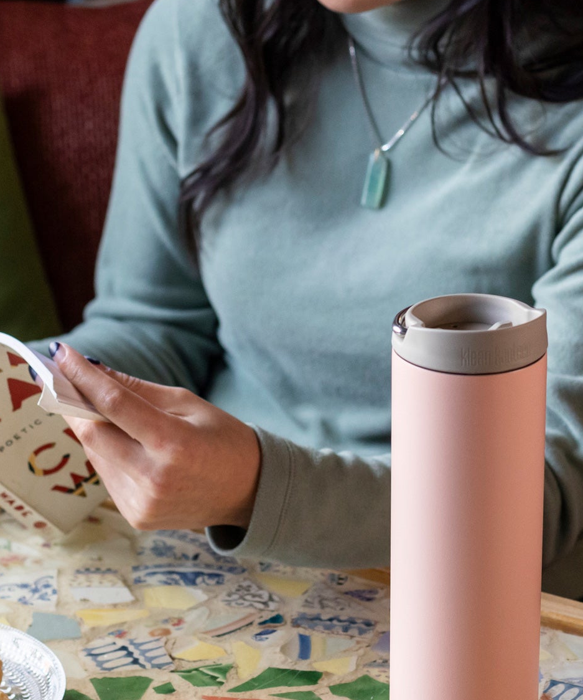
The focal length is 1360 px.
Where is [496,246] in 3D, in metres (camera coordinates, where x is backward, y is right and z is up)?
(-1.16, 0.18, 0.09)

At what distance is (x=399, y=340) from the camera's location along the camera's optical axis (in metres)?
0.70

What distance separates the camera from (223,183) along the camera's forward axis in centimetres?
129

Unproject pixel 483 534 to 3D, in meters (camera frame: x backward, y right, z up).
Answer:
(-0.72, 0.10, -0.10)

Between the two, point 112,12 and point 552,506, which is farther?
point 112,12

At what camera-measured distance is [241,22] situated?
128cm

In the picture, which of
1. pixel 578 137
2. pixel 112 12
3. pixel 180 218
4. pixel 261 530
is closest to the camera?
pixel 261 530

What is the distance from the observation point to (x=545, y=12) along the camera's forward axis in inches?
46.4

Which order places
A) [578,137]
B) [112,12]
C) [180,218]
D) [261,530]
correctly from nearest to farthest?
[261,530] < [578,137] < [180,218] < [112,12]

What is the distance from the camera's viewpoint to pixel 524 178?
1.16 metres

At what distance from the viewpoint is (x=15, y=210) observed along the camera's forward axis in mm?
1556

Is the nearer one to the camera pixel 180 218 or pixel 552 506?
pixel 552 506

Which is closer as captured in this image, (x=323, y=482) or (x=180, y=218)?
(x=323, y=482)

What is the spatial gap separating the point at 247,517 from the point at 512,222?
0.37 m

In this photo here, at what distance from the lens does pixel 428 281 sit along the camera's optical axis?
120 cm

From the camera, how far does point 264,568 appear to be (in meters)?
1.04

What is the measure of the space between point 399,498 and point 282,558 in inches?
10.5

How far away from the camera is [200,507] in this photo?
922 millimetres

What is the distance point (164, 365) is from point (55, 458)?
1.02ft

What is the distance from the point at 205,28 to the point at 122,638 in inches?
24.9

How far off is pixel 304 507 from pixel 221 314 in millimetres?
389

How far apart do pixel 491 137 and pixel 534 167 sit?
0.17 feet

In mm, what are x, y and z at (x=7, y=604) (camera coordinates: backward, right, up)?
(-985, -205, -183)
